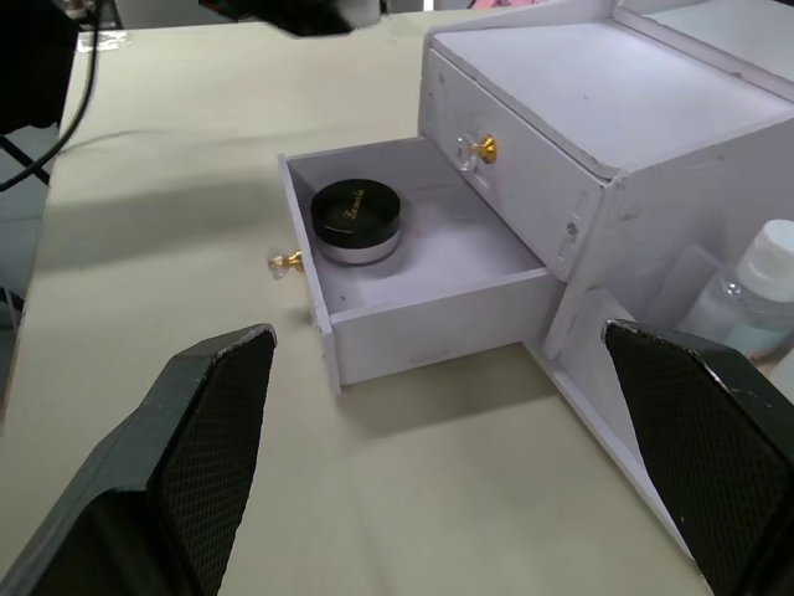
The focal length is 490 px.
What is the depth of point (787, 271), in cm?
16.5
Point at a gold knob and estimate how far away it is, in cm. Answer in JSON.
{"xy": [279, 263], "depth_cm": 26.4}
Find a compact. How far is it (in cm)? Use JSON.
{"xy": [354, 211], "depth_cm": 28.1}
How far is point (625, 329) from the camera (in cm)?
9.6
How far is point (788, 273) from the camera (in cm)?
16.5
